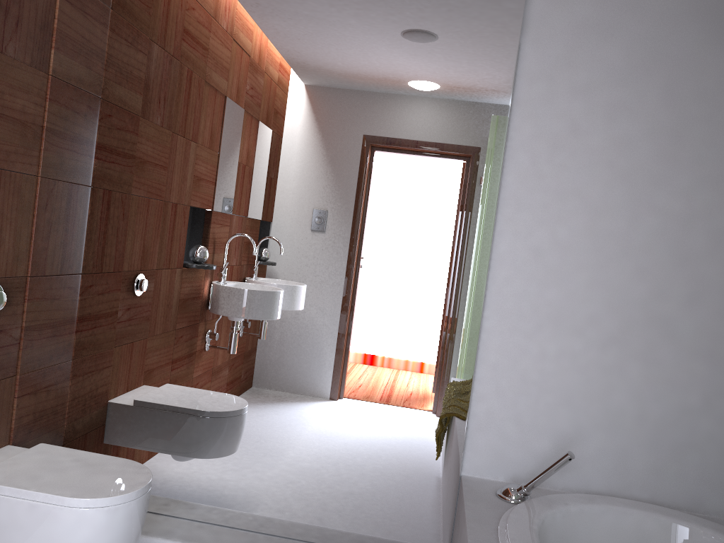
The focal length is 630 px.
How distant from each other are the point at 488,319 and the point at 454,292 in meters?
0.15

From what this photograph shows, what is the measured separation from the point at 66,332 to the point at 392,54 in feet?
4.92

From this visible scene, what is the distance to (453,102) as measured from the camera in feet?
6.88

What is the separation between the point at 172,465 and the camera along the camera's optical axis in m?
2.25

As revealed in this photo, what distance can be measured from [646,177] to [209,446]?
1752 mm

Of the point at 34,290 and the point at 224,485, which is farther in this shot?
the point at 224,485

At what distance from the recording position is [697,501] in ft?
6.75

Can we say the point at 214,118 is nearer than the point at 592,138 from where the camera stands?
No

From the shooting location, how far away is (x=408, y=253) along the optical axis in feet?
6.98

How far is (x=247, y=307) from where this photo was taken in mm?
2204

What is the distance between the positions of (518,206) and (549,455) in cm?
85

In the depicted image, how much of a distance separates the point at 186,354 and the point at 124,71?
1.03 m

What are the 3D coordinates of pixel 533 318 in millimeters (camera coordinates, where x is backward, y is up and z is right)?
(-2105, -158, 576)

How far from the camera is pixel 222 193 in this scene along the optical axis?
220 centimetres

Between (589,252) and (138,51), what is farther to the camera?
(138,51)

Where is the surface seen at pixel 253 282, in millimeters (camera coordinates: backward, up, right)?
(-2197, -38, -380)

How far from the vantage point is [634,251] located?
2.06 metres

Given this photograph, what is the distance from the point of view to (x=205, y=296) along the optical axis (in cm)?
222

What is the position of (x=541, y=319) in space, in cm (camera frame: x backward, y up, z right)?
(-210, -16, 60)

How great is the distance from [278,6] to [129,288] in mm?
1121

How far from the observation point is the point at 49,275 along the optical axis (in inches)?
82.1
